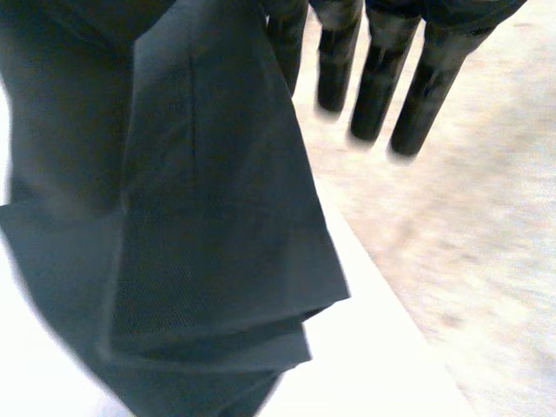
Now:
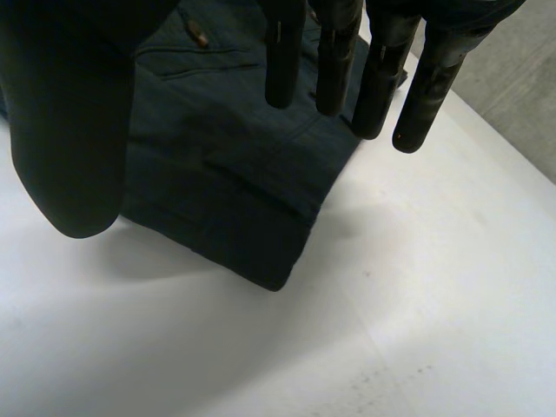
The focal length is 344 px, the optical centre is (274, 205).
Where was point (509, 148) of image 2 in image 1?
[377, 284]
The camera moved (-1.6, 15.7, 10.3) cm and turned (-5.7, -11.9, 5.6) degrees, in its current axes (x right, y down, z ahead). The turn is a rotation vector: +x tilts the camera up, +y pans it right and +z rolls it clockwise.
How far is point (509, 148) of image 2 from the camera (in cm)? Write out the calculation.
In image 1: (377, 284)
Lens distortion: small
With the camera's turn undone = (377, 284) rotated by (5.7, 11.9, -5.6) degrees = (465, 239)
Disparity in y = 239 - 148 = 91 px
Pixels from centre = 239 - 205 = 34 px
Depth = (focal length × move down - pixels from centre × move ahead) / disparity = (344 × 15.7 - 34 × 10.3) / 91 = (5400.8 - 350.2) / 91 = 5050.6 / 91 = 55.5 cm
